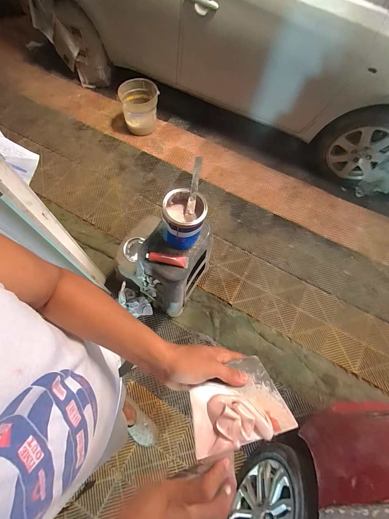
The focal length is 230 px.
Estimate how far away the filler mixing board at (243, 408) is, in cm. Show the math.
Endpoints: (195, 455), (296, 420)
Actual size ≈ 15.0 cm
Size in pixels = √((296 − 195)² + (455 − 420)²) = 107 px
Distance from the camera = focal length × actual size ÷ size in pixels = 230 × 15.0 ÷ 107 = 32.2 cm
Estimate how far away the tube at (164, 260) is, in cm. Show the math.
Endpoints: (146, 257), (187, 262)
Actual size ≈ 17.6 cm
Size in pixels = √((187 − 146)² + (262 − 257)²) = 41 px
Distance from the camera = focal length × actual size ÷ size in pixels = 230 × 17.6 ÷ 41 = 98.7 cm
